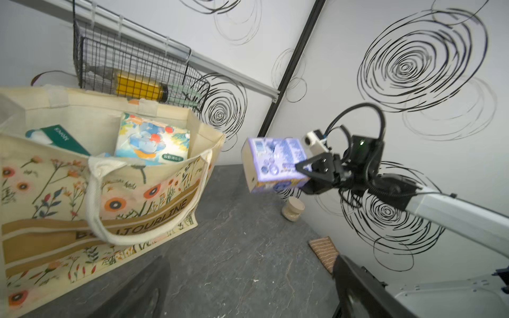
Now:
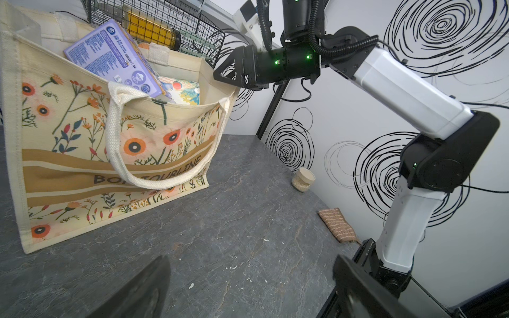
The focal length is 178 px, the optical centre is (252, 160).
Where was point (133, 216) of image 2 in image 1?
[118, 268]
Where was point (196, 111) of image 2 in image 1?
[177, 166]
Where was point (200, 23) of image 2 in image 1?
[187, 73]
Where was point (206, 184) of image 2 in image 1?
[194, 224]
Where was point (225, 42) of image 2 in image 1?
[212, 85]
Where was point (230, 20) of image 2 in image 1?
[215, 66]
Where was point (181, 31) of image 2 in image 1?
[169, 84]
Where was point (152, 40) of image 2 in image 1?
[141, 96]
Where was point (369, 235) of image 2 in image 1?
[360, 263]
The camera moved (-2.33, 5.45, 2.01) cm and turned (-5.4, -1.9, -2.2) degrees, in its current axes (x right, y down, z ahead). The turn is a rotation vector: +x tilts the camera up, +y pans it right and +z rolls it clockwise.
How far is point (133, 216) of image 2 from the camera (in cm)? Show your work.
In image 1: (118, 268)
Lens distortion: small, but non-square pixels can throw off triangulation
Depth by eye ~ 39.3 cm
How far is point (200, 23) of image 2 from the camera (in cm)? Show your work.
In image 1: (187, 73)
Lens distortion: small, but non-square pixels can throw off triangulation
Depth by eye ~ 55.6 cm
